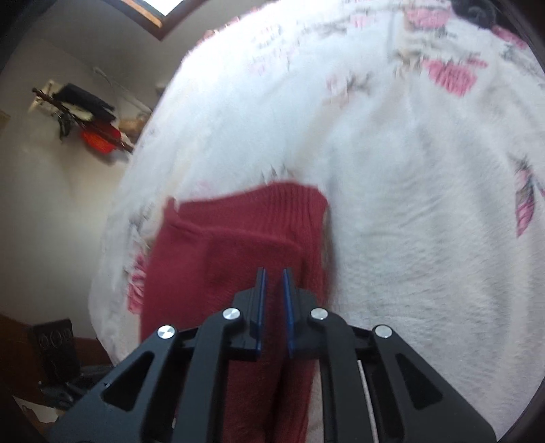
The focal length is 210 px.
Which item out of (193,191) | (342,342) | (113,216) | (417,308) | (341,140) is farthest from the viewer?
(113,216)

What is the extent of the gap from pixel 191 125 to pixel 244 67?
0.213 m

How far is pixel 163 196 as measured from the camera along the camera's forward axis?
354 millimetres

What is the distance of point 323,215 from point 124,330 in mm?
424

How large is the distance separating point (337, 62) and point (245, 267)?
33.9cm

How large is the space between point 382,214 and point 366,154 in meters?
0.063

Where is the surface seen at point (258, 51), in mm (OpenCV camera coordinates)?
(-41, -479, 437)

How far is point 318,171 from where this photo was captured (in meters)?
0.199

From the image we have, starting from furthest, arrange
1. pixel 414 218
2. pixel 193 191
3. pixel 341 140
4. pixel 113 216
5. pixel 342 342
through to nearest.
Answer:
pixel 113 216, pixel 193 191, pixel 341 140, pixel 414 218, pixel 342 342

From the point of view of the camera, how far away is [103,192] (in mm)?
1659

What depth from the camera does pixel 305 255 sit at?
0.150 m

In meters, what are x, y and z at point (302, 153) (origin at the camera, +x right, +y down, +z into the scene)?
(0.033, -0.076, 0.218)

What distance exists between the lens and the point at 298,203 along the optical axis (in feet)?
0.573

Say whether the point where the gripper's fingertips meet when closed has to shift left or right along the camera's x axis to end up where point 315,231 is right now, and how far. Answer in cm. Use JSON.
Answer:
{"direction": "right", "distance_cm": 3.1}

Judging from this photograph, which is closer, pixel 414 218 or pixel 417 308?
pixel 417 308

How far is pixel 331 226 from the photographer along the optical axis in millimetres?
171

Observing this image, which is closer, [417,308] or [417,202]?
[417,308]

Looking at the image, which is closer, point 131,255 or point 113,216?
point 131,255

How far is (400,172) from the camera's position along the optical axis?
0.152 meters

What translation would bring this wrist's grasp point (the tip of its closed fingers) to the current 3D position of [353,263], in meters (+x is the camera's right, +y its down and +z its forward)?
(0.061, -0.005, 0.022)

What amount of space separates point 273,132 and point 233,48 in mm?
619

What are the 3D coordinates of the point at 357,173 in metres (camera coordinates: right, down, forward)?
(0.076, -0.044, 0.174)

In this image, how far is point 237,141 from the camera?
0.298 metres

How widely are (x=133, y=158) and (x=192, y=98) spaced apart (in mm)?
331

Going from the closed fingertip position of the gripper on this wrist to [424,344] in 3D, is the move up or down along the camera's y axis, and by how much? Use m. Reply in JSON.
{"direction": "down", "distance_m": 0.050}

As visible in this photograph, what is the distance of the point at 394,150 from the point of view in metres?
0.160

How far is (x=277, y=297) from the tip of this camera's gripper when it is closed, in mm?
18
